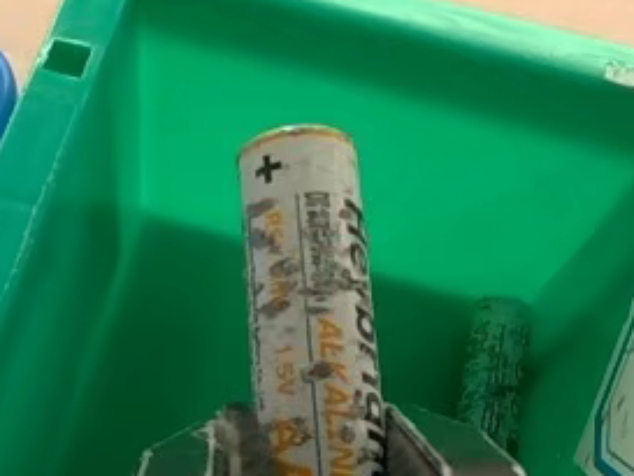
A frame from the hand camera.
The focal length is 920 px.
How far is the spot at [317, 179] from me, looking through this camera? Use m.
Approx. 0.11 m.
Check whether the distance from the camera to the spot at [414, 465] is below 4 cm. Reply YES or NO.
NO.
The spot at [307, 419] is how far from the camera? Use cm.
Approx. 10 cm.
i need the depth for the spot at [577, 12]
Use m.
Approx. 0.28 m.
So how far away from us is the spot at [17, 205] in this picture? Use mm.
Approx. 140 mm.
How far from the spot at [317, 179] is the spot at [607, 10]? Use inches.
Approx. 8 in.
